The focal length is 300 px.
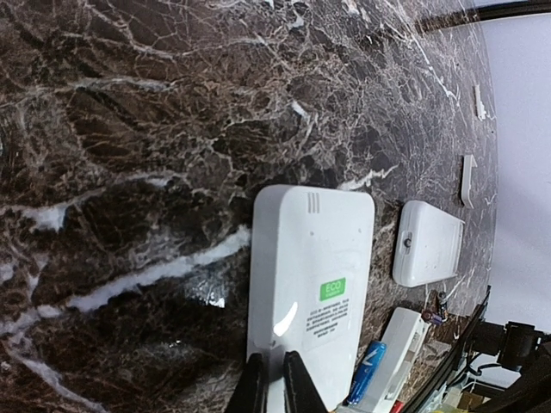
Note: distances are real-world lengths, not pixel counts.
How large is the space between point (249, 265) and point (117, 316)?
0.048 meters

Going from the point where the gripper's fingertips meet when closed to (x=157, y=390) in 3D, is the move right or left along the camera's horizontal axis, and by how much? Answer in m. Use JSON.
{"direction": "left", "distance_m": 0.039}

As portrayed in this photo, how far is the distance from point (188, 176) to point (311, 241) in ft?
0.146

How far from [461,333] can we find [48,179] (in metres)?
0.538

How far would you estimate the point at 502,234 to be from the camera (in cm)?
53.9

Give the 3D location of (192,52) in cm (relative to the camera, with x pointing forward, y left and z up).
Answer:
(8.2, 2.4, 4.9)

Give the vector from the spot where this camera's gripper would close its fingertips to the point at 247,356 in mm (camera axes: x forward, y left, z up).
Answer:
(5, 10, 0)

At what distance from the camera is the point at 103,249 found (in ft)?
0.232

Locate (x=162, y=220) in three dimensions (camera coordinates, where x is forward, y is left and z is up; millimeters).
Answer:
(81, 30, -4)

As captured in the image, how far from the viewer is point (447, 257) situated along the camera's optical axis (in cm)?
20.0

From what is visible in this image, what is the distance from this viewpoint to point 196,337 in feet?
0.297

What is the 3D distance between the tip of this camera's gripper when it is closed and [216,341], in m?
0.022

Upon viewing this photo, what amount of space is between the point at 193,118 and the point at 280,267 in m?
0.053

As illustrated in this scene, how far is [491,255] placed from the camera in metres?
0.517

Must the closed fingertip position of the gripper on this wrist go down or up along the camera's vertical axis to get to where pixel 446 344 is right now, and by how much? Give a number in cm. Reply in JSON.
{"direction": "down", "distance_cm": 13.1}

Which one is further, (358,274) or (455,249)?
(455,249)

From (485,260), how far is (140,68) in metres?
0.606

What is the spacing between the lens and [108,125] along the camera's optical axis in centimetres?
6.9

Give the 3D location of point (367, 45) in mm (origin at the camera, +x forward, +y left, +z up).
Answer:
(143, -56, 92)

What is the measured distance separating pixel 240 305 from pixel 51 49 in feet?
0.332

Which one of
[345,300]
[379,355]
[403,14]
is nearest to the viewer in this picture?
[345,300]

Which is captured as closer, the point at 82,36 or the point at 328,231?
the point at 82,36

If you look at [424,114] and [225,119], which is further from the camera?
[424,114]

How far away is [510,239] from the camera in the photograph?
52.5 cm

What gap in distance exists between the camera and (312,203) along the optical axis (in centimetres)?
9.6

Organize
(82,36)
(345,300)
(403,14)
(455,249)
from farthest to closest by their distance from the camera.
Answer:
(455,249) → (403,14) → (345,300) → (82,36)

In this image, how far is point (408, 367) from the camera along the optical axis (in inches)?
6.71
